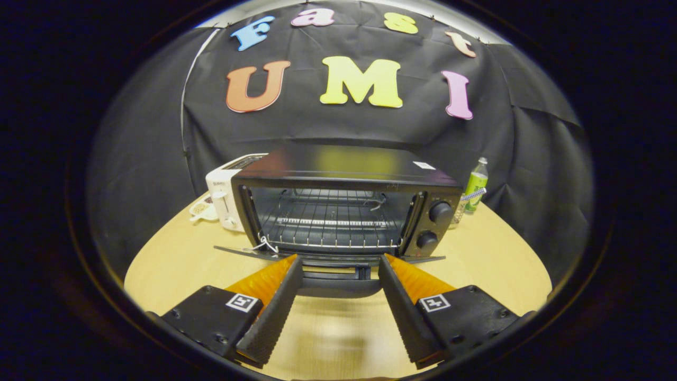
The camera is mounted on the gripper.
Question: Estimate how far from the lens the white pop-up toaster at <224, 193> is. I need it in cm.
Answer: 29.5

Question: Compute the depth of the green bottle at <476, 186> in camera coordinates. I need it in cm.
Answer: 39.7

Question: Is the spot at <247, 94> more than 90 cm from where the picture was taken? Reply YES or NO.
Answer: NO.

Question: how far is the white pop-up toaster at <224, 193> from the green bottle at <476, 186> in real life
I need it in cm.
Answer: 64.6

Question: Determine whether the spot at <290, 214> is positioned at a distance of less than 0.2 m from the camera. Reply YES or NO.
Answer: NO.

